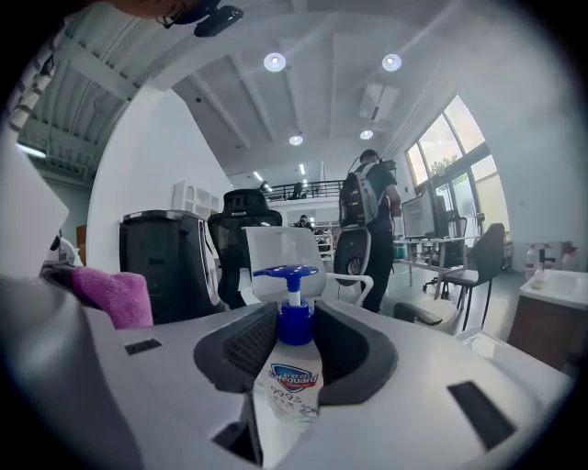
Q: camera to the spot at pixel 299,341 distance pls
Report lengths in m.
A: Maybe 0.09 m.
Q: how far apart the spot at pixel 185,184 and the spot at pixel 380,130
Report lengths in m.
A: Straight line: 6.25 m.
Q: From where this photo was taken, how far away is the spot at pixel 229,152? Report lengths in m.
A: Roughly 5.25 m.
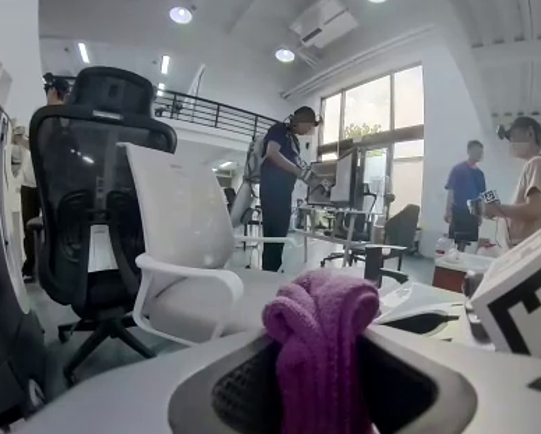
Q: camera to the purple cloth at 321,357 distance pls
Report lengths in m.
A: Maybe 0.07 m.
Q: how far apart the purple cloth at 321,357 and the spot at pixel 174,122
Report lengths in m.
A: Straight line: 5.69 m.
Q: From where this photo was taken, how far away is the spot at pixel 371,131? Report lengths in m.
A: Roughly 4.52 m.
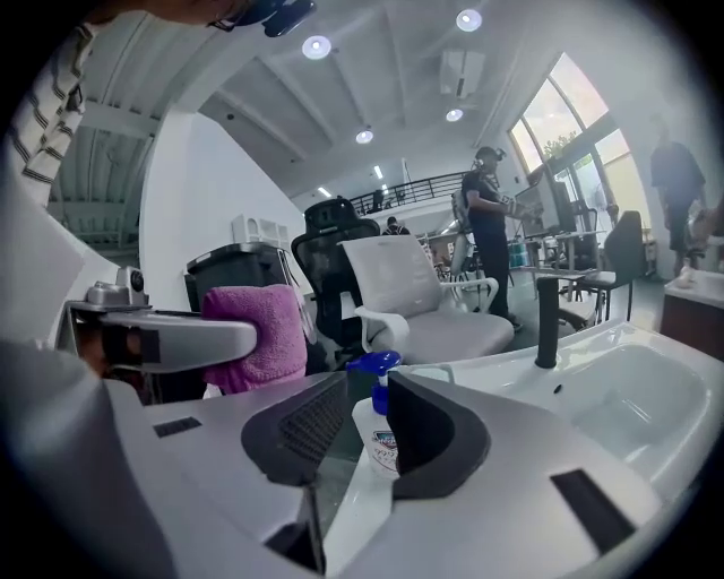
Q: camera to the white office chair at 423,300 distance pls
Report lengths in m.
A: Maybe 0.84 m.
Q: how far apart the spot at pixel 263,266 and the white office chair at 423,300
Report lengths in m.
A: Straight line: 0.90 m.
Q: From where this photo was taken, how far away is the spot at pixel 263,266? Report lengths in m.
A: Roughly 0.89 m.
